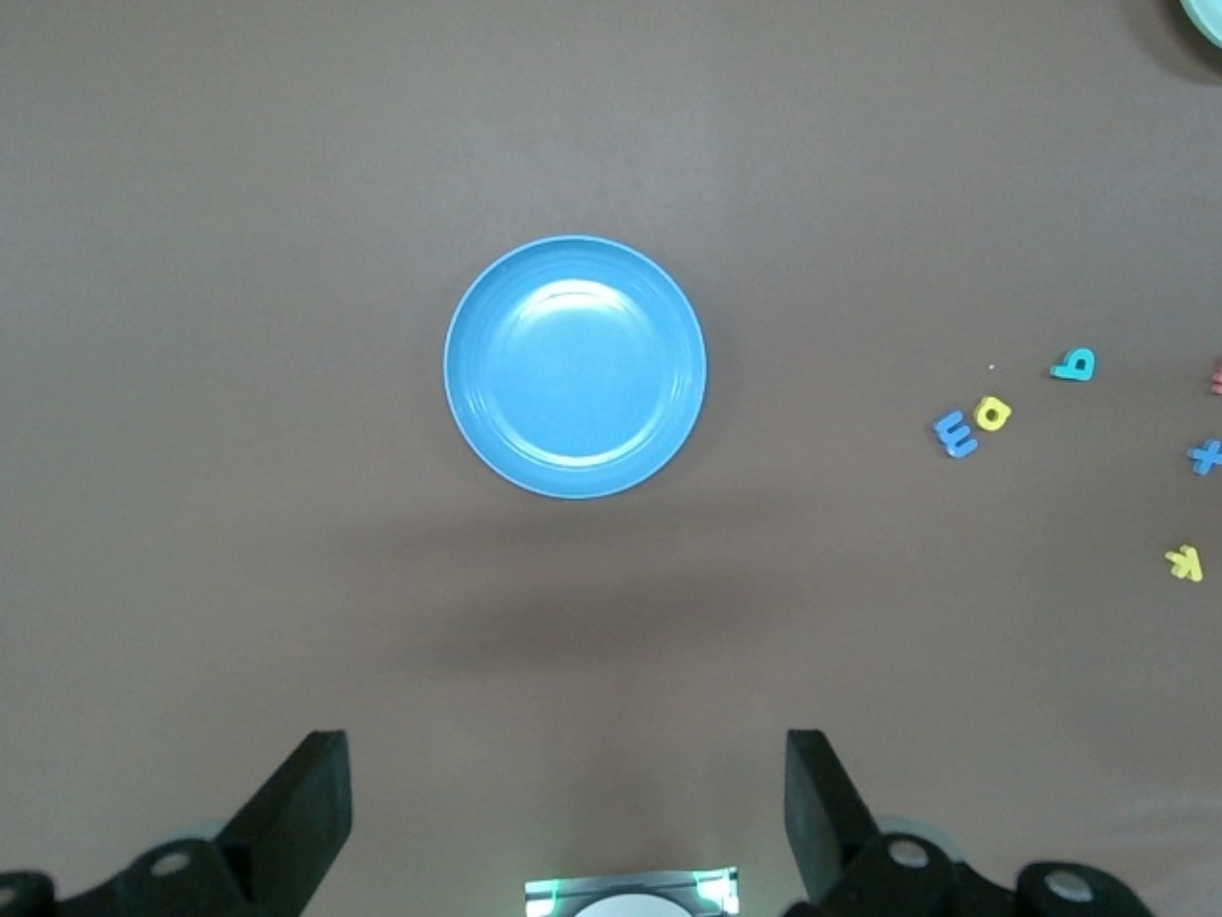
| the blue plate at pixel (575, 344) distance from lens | 22.5 in |
